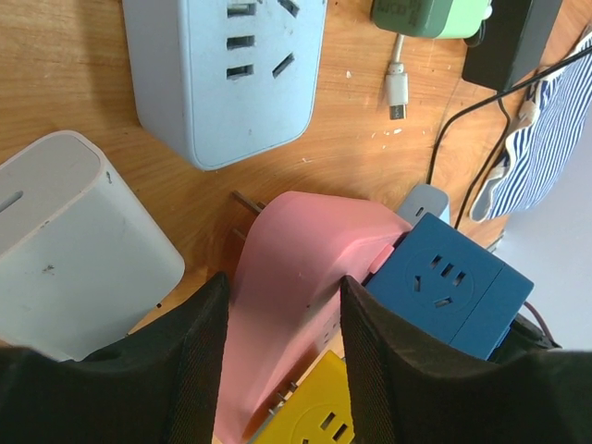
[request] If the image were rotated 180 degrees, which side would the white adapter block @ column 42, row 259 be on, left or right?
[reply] right
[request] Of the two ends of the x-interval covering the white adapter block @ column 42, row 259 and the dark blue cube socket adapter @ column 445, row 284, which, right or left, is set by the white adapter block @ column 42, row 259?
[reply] left
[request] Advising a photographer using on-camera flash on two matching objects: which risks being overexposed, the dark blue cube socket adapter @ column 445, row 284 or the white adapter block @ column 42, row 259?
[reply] the white adapter block
